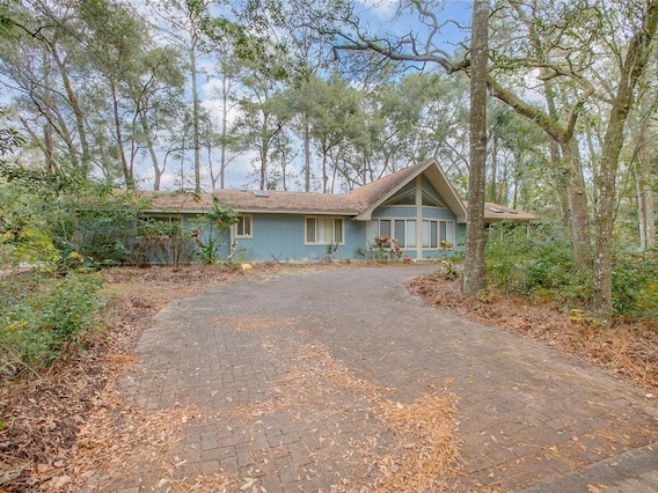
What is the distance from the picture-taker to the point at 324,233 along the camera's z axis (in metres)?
14.9

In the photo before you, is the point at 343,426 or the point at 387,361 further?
the point at 387,361

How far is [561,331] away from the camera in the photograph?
4.45 meters

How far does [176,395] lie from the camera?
299cm

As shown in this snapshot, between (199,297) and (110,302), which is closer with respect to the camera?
(110,302)

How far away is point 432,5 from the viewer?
7.60 metres

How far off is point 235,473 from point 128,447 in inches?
34.2

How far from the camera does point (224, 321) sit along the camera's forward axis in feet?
17.7

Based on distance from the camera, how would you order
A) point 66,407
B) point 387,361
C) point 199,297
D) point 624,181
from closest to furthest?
1. point 66,407
2. point 387,361
3. point 624,181
4. point 199,297

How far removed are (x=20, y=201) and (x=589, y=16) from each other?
447 inches

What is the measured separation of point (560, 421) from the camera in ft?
8.30

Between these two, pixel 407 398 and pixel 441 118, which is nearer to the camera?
pixel 407 398

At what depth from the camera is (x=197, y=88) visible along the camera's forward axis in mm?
17985

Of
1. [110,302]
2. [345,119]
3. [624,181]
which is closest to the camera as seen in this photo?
[624,181]

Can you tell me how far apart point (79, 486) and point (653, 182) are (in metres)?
7.47

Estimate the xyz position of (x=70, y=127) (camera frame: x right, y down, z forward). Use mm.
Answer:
(-12909, -5931, 16380)

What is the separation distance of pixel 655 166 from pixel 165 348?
285 inches

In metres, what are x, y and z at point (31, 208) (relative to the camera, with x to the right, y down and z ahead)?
(-6.55, -0.83, 7.25)

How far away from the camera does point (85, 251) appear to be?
35.1 ft

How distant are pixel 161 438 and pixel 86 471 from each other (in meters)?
0.44

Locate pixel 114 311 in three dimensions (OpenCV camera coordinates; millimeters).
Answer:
(-3620, 1105, 5518)

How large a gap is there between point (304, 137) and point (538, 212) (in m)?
15.1

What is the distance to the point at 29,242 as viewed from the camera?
11.1 ft
